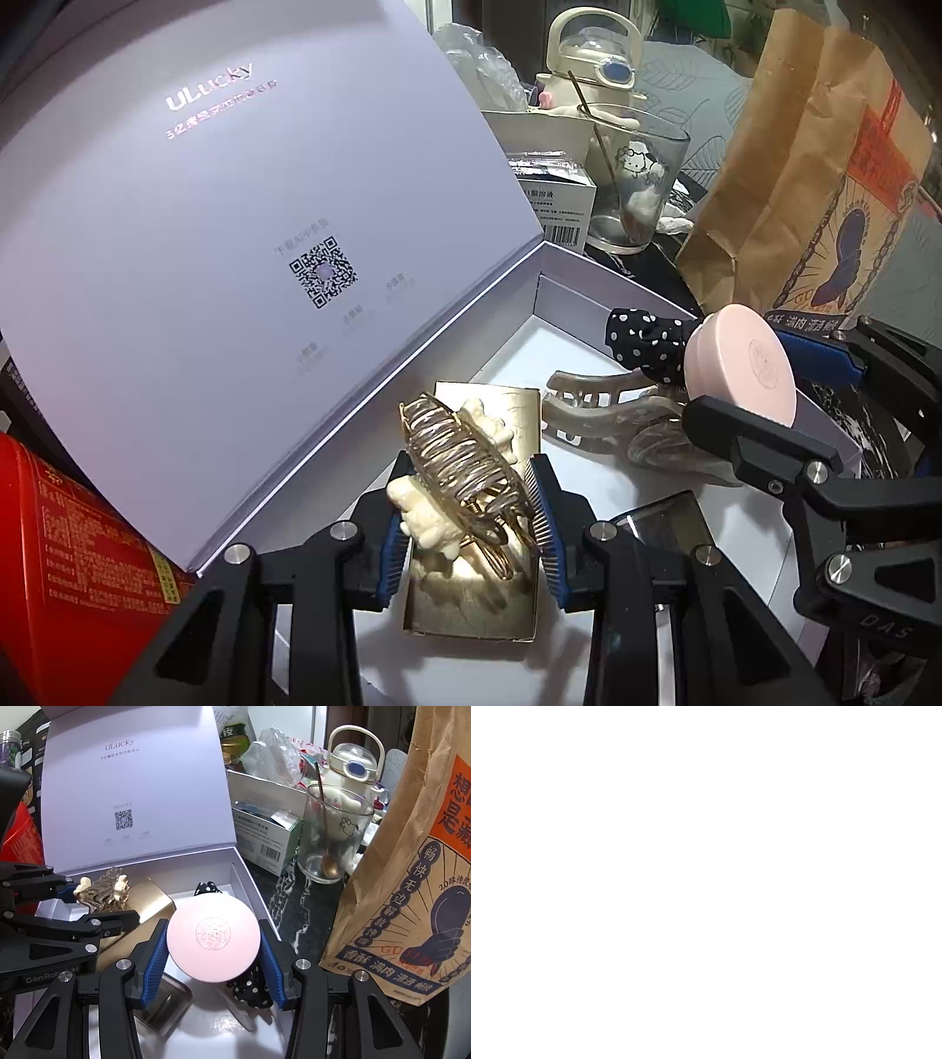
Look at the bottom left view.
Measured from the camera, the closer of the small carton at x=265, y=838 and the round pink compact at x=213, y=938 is the round pink compact.
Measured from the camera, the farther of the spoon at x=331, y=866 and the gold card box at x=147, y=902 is the spoon.
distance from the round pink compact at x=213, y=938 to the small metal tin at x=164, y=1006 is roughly 72mm
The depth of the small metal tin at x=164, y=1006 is 121mm.
